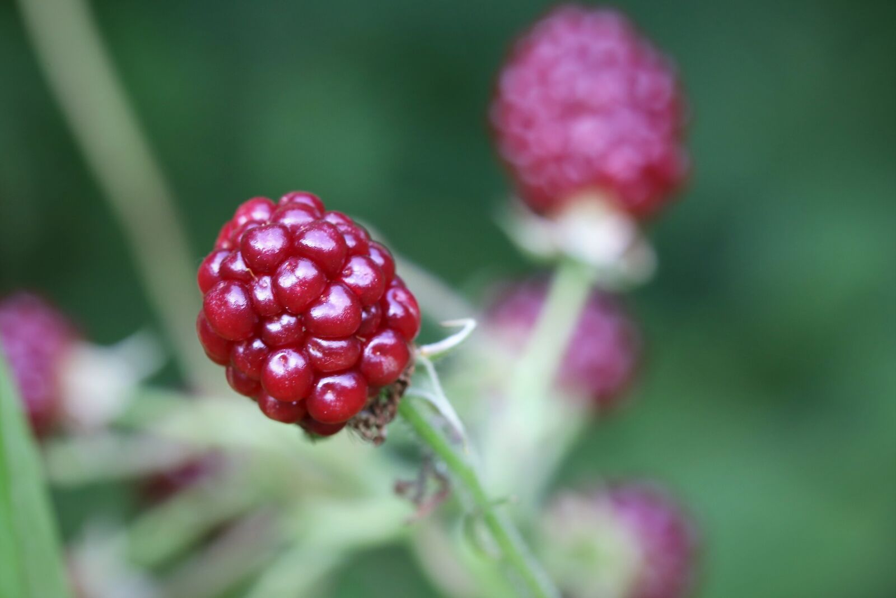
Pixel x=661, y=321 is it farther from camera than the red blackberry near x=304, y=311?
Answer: Yes.
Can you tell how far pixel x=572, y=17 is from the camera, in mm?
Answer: 133 millimeters.
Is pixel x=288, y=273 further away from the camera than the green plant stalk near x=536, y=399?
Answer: No.
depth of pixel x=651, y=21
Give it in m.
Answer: 0.166 meters.
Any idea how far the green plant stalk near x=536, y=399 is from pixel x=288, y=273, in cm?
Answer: 4.1 centimeters.
